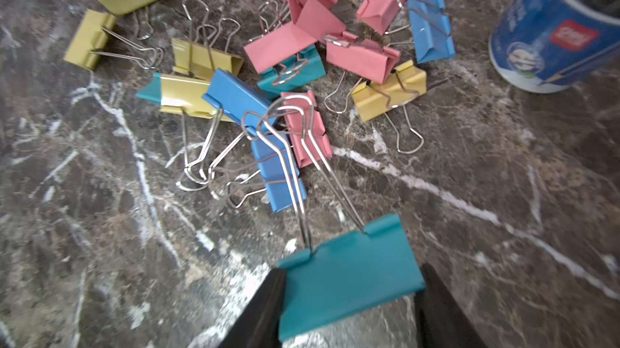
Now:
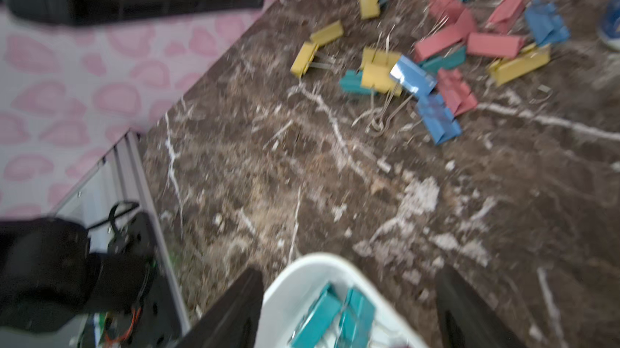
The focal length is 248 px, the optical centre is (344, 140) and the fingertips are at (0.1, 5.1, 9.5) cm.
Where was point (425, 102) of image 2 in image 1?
[261, 145]
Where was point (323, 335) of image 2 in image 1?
out of view
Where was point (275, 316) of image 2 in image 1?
out of view
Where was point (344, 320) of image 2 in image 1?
out of view
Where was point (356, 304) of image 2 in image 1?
out of view
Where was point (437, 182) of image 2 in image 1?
[272, 271]
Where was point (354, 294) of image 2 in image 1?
out of view
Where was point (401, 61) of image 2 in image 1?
[222, 77]
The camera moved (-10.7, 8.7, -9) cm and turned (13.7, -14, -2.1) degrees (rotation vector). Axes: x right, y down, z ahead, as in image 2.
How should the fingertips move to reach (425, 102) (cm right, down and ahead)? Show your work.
Match in image 1: (261, 145)
Lens distortion: small
With the camera's turn undone = (261, 145) rotated by (-13.7, 14, 2.1) degrees = (322, 202)
Shift in x = 322 - 425 = -103 px
Pixels from centre = 322 - 344 = -22 px
Depth = (focal length * move right - pixels from centre * move ahead) / shift = (248 * (-10.7) - (-22) * (-9)) / (-103) = (-2653.6 - 198) / (-103) = -2851.6 / (-103) = 27.7 cm
Right of the camera ~ 9.0 cm
Down from the camera ~ -4.0 cm
Offset = (right, down, depth) - fingertips = (9.0, -4.0, 27.7) - (0.1, 5.1, 9.5) = (8.9, -9.1, 18.2) cm
Between the fingers? no
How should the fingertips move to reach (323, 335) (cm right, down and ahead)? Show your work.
Match in image 1: out of view, so can't triangulate
Depth ~ 21.8 cm
Right of the camera ~ -1.8 cm
Down from the camera ~ 16.0 cm
Offset = (right, down, depth) - fingertips = (-1.8, 16.0, 21.8) - (0.1, 5.1, 9.5) = (-1.9, 10.9, 12.3) cm
Between the fingers? no
